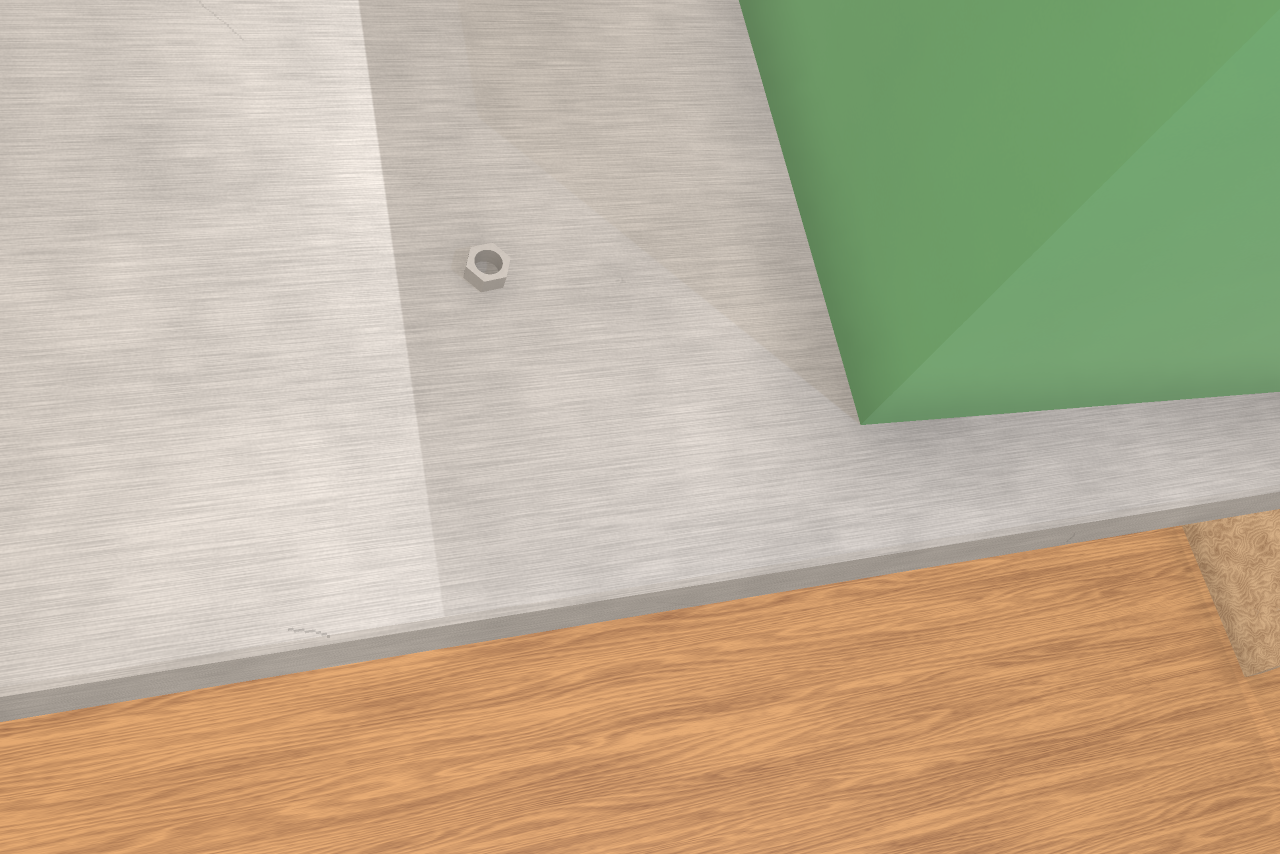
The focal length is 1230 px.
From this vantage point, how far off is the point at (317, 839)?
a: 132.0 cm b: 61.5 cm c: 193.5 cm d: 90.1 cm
d
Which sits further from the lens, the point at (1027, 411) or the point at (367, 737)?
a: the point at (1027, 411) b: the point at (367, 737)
b
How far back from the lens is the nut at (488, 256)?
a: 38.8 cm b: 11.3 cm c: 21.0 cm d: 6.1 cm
a
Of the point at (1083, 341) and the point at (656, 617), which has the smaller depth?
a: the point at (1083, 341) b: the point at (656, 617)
a
